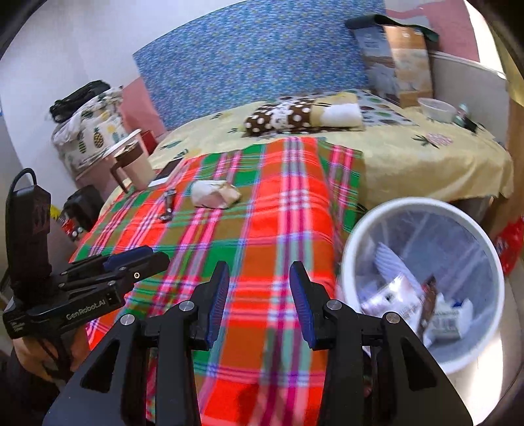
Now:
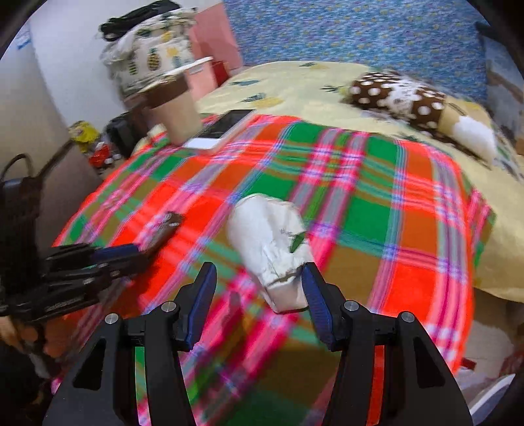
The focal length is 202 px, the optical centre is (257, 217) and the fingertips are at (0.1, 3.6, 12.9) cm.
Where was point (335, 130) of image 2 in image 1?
[228, 151]
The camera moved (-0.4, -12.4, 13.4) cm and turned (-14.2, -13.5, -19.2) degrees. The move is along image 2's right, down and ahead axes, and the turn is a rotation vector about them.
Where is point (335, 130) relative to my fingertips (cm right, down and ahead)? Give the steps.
In image 1: (228, 151)
Lens distortion: too large to triangulate
Depth by eye ≈ 24.4 cm
Right of the camera ≈ 10.8 cm
Down from the camera ≈ -11.9 cm
Offset = (right, down, depth) − fingertips = (10.8, -11.9, 24.4) − (0.1, 3.6, 12.9) = (10.7, -15.5, 11.5) cm
Between the fingers? no
